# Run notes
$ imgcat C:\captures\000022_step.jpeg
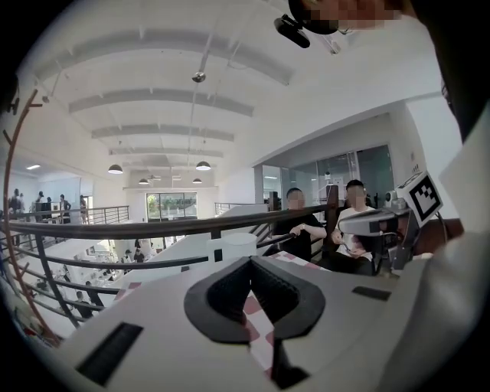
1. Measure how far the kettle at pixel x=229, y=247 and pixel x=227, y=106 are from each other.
370 cm
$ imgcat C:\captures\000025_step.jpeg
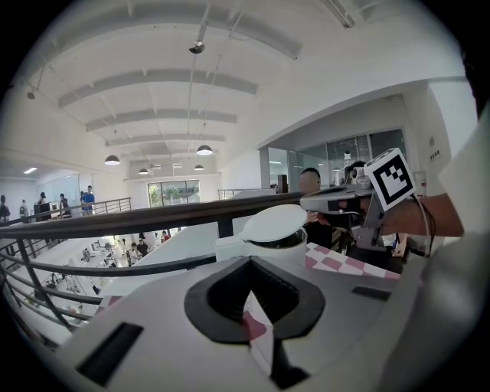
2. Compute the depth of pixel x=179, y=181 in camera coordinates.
516 cm
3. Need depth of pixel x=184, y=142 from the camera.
468 cm
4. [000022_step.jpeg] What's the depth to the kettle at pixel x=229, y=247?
39 cm
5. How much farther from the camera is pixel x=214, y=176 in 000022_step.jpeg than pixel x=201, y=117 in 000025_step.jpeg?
272 cm
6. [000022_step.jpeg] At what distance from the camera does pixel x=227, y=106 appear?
274 cm
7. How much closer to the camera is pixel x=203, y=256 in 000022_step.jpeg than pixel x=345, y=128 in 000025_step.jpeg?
161 cm
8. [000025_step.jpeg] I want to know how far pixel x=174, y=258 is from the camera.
164 cm
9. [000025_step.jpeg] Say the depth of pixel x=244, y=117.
339 cm
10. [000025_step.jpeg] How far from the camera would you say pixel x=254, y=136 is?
304 cm
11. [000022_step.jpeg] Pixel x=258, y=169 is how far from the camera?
378 cm
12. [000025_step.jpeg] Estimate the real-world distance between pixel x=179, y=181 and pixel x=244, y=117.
414 cm
